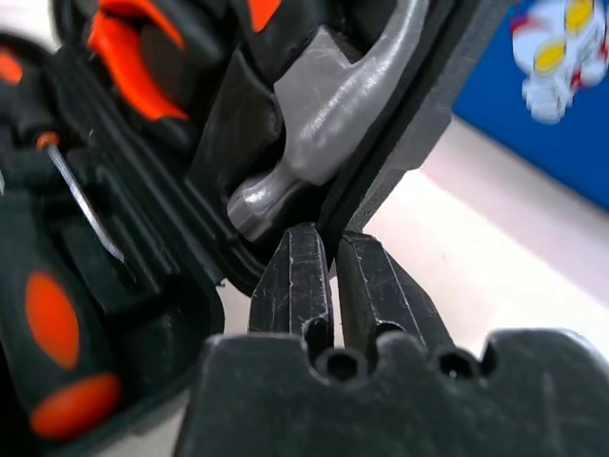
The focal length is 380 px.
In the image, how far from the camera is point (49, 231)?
5.38 inches

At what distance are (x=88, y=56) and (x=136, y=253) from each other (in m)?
0.123

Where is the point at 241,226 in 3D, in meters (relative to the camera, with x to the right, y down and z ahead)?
(-0.021, 0.000, 0.134)

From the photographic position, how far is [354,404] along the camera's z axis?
0.051 metres

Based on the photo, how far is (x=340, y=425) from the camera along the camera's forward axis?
4.9 centimetres

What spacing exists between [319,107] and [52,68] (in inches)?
7.19

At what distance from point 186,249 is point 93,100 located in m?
0.105

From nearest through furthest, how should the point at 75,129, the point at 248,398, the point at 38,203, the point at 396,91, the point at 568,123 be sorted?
the point at 248,398
the point at 396,91
the point at 38,203
the point at 75,129
the point at 568,123

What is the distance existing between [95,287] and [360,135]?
0.101 m

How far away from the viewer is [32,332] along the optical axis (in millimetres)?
109

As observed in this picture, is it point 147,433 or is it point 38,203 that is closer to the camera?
point 147,433

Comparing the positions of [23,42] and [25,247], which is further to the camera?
[23,42]

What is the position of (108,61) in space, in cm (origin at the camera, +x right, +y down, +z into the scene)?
(-8.9, -7.6, 17.2)

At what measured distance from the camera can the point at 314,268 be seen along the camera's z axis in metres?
0.077

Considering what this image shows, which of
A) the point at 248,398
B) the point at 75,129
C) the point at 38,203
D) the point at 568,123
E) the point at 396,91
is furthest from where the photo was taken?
the point at 568,123

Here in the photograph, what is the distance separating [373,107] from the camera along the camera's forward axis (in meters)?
0.093

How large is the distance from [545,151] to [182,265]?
0.977ft

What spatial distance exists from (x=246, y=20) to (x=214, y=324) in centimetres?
9.8

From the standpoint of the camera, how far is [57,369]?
106 millimetres

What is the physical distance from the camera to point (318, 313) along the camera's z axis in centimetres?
6.6

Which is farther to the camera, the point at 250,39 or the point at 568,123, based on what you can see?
the point at 568,123

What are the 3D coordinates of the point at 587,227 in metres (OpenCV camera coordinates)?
(0.223, 0.001, 0.289)

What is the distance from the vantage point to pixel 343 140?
98mm
